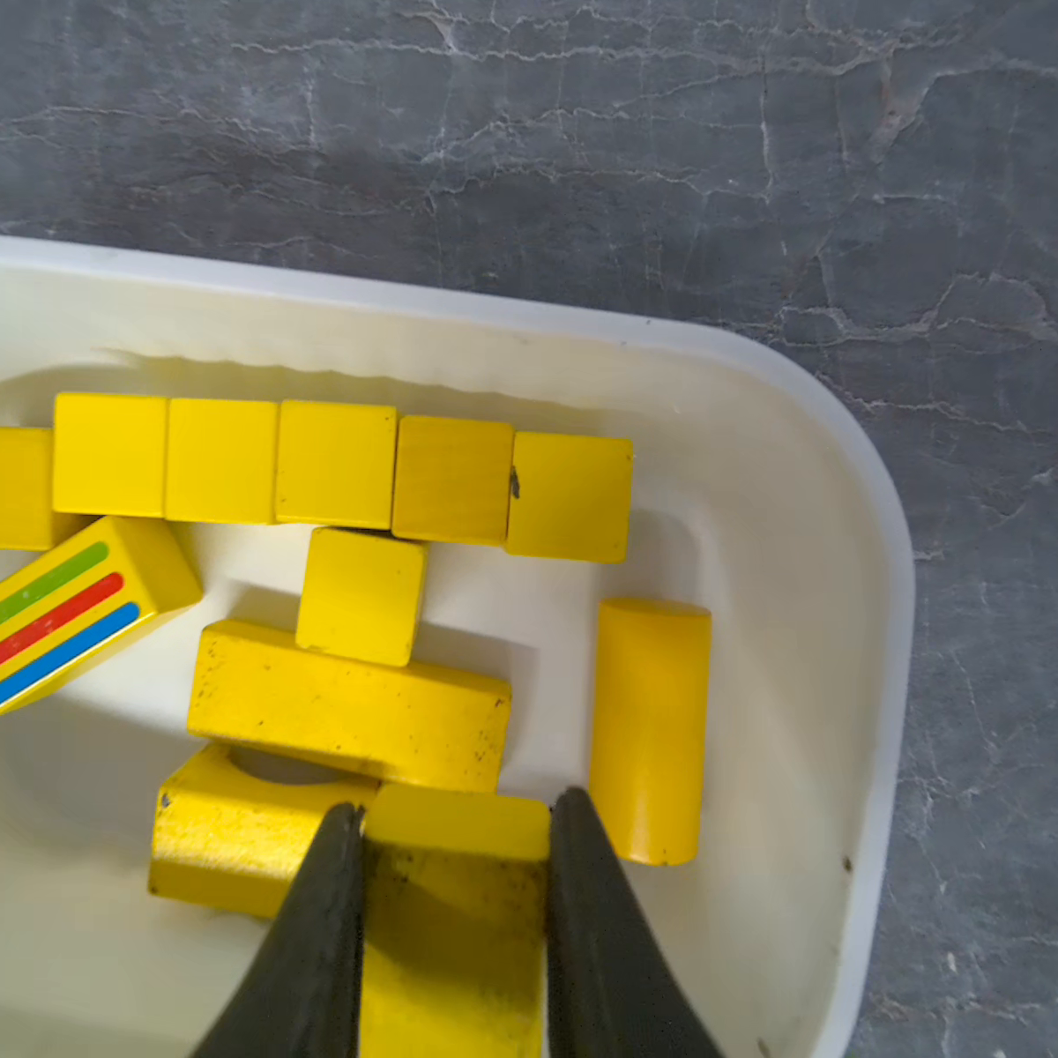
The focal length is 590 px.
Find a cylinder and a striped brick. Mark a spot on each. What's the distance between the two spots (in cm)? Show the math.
Cylinder: at (649, 733), depth ≈ 15.6 cm
Striped brick: at (49, 622), depth ≈ 15.7 cm
Difference in the image plane ≈ 16.1 cm
Depth difference = 15.7 - 15.6 = 0.1 cm
Distance = sqrt(difference in the image plane^2 + depth difference^2) = sqrt(16.1^2 + 0.1^2) = 16.1 cm
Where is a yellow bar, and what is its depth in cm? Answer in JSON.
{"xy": [453, 915], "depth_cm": 7.8}
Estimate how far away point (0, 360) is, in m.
0.162
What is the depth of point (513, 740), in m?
0.184
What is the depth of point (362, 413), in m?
0.157
